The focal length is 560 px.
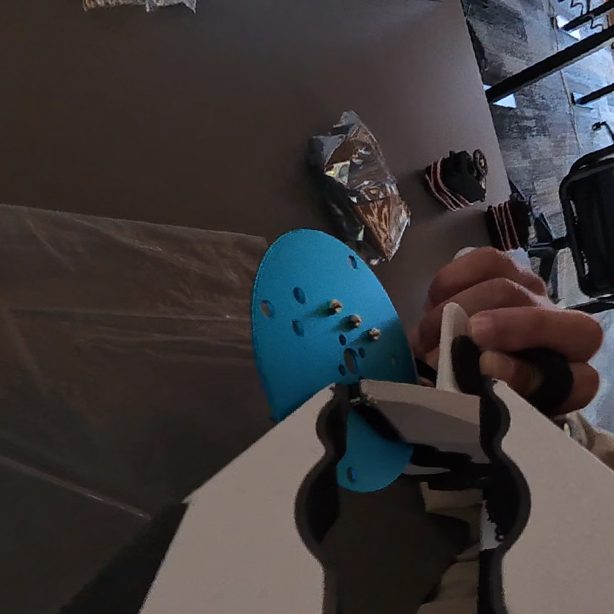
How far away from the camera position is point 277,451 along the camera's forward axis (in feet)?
0.348

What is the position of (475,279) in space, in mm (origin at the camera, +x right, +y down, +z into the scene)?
(78, -12, 256)

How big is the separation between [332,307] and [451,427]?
0.181 ft

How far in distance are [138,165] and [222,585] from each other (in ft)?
0.816

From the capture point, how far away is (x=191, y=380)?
0.280 metres

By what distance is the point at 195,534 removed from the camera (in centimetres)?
8.6

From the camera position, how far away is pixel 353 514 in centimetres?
32.9

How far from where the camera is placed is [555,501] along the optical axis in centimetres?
8.3

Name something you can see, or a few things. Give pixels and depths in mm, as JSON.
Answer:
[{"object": "foil bag", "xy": [364, 206], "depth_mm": 377}, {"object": "round blue metal plate", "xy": [324, 343], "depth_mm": 162}]

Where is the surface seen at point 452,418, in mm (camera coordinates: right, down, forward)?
(47, 36, 175)

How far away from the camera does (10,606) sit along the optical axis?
0.661 ft

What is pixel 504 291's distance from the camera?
24.0 centimetres

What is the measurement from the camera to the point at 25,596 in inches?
8.10
